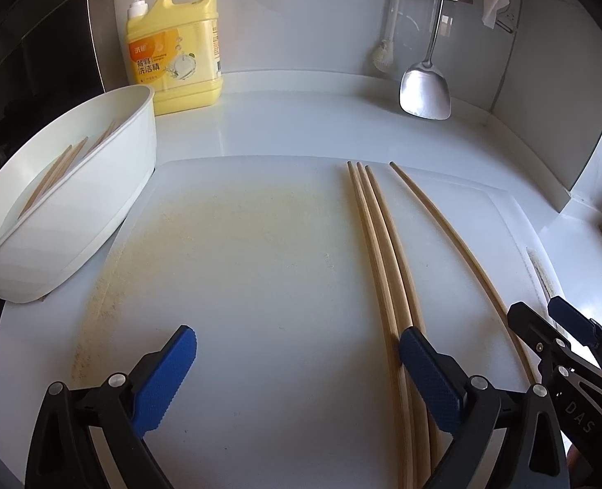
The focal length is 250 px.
> Say the depth of pixel (471, 363). I need it in millimeters.
roughly 109 mm
> I want to know how far pixel (83, 264) is from the camera. I need it in millimeters.
roughly 145 mm
> Depth reading at pixel (417, 356) in millimeters?
roughly 88 mm
> What depth would a depth sensor at the camera report for pixel (505, 324) in millimeters?
roughly 123 mm
> For pixel (404, 401) and pixel (413, 162), which is farther from the camera?
pixel (413, 162)
> What depth would a depth sensor at the camera report for pixel (205, 214) in millimeters?
roughly 169 mm
> How far does pixel (505, 324) sit from pixel (471, 363) in millimeters?
roughly 46 mm
